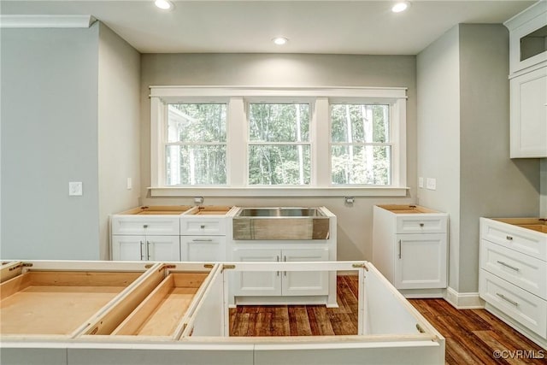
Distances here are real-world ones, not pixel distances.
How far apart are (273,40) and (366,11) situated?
3.08ft

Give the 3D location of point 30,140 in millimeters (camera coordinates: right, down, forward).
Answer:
(-2150, -370, 2482)

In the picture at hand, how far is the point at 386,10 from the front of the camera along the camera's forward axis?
7.72 ft

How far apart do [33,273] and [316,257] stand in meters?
2.00

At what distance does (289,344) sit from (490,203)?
2.62 meters

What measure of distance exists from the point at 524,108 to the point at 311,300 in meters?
2.51

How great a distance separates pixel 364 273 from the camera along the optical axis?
5.06ft

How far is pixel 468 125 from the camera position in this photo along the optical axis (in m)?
2.56

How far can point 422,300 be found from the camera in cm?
276

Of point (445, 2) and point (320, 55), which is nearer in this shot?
point (445, 2)

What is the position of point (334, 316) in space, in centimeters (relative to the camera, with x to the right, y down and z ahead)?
(53, 117, 244)

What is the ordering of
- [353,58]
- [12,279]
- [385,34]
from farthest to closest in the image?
[353,58] → [385,34] → [12,279]

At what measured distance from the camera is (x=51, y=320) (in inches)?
42.9

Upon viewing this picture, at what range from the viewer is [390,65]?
129 inches

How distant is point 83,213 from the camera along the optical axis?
8.25 feet

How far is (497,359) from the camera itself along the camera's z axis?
1895 millimetres

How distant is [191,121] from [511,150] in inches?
130

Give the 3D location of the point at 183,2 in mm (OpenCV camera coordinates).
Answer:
(-723, -1439, 2250)

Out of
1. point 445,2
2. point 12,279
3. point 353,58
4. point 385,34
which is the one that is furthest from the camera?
point 353,58

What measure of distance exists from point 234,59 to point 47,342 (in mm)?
3050

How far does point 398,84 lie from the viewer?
3.29m

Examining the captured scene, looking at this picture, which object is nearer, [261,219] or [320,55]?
[261,219]
